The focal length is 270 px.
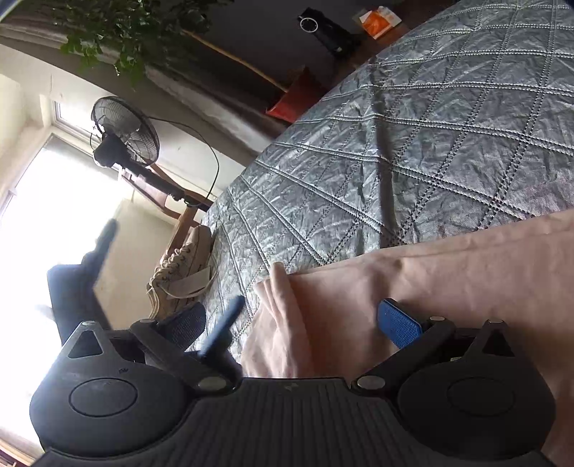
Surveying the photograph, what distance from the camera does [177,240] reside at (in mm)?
1318

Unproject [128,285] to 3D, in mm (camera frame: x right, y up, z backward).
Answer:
(-1388, -350, -1950)

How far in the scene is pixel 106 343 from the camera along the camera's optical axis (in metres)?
0.067

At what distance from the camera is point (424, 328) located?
9.0cm

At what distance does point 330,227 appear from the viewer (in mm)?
243

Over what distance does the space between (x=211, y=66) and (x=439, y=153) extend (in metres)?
1.272

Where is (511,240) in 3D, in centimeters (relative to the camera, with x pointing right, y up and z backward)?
(11.2, 0.2, -10.3)

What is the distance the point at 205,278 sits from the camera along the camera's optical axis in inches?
19.12

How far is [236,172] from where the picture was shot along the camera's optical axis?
49.74 inches

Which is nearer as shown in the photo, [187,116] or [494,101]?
[494,101]

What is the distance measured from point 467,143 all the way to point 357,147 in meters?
0.130

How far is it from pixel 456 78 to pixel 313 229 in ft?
0.685

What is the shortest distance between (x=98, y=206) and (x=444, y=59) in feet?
8.612

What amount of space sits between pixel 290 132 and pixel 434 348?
469 mm

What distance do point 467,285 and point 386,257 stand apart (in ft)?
0.189

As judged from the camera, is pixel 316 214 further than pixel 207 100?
No

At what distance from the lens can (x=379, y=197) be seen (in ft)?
0.647

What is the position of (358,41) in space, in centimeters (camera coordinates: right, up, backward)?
(26.6, 80.5, -81.6)

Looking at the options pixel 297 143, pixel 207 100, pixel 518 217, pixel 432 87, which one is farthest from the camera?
pixel 207 100

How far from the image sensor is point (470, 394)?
4.7 centimetres

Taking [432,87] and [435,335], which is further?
[432,87]

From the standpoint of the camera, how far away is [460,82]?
0.168 metres

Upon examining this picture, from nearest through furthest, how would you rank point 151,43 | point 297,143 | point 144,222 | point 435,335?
1. point 435,335
2. point 297,143
3. point 151,43
4. point 144,222
